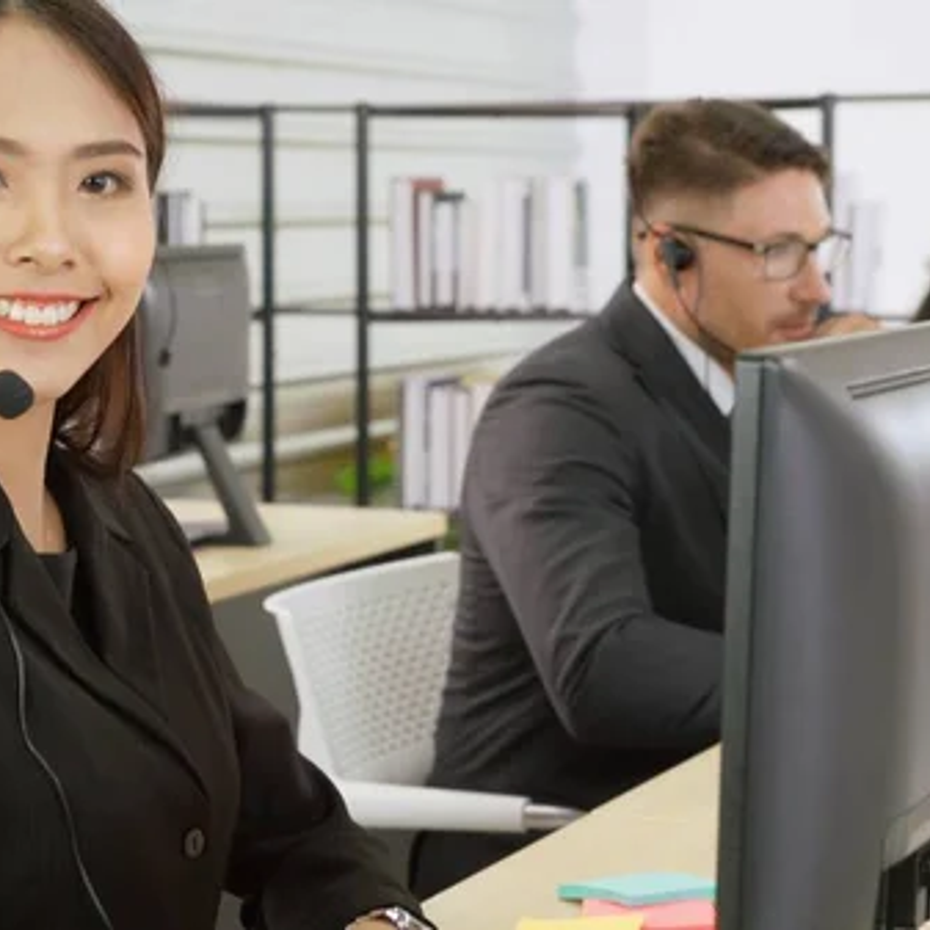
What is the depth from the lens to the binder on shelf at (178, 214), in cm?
485.5
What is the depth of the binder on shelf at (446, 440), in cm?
527.0
